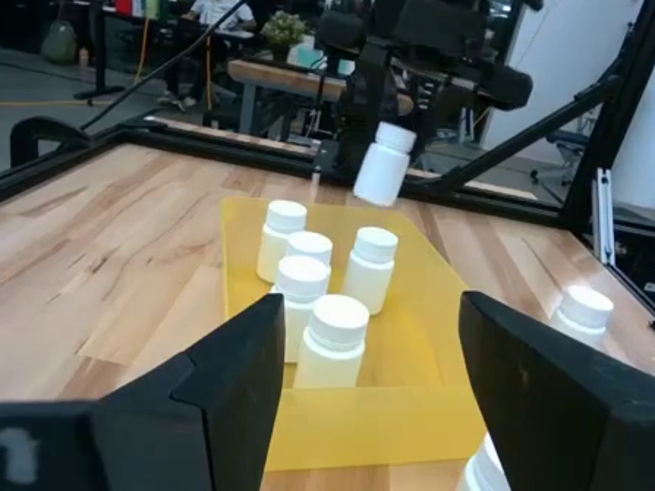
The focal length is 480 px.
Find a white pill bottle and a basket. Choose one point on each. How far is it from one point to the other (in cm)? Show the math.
White pill bottle: pixel (381, 167), depth ≈ 42.2 cm
Basket: pixel (433, 280), depth ≈ 41.0 cm
Gap across the image ≈ 10.8 cm
Depth gap = 42.2 - 41.0 = 1.2 cm
Total distance = sqrt(gap across the image^2 + depth gap^2) = sqrt(10.8^2 + 1.2^2) = 10.9 cm
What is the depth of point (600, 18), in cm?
360.7
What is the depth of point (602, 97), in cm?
68.1
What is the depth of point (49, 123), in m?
0.626
